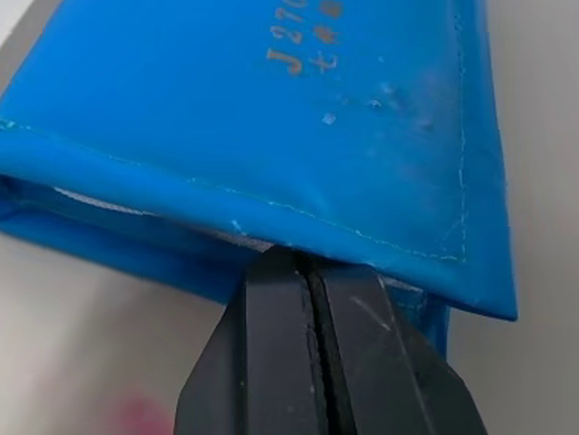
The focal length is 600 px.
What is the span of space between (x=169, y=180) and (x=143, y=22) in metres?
0.037

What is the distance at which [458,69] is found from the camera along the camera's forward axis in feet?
0.401

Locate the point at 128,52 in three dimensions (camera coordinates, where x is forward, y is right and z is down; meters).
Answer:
(0.099, -0.027, -0.028)

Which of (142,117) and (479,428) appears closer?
(479,428)

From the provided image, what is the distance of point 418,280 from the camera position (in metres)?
0.088

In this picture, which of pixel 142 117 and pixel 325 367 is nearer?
pixel 325 367

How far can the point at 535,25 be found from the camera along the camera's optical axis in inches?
7.43

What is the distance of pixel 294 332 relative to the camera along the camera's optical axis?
0.068 metres

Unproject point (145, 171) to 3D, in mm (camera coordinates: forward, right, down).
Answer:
(84, -21, -7)

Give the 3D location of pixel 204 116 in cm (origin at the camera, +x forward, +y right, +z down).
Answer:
(9.4, -1.4, -1.6)

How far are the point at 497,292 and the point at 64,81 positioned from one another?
74 millimetres

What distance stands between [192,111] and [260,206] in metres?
0.021

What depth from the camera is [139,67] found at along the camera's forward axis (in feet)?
0.320

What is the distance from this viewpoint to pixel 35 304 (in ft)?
0.318

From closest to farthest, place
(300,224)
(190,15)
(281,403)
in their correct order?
(281,403) → (300,224) → (190,15)

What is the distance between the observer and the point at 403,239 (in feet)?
0.299

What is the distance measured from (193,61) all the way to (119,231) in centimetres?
3.2

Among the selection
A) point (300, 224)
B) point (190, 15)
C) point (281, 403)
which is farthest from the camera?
point (190, 15)

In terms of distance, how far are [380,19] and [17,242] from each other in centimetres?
8.2

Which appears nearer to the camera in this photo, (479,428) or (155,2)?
(479,428)

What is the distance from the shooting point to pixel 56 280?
99 mm

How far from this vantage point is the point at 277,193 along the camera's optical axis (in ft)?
0.292

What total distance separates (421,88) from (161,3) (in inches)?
2.01
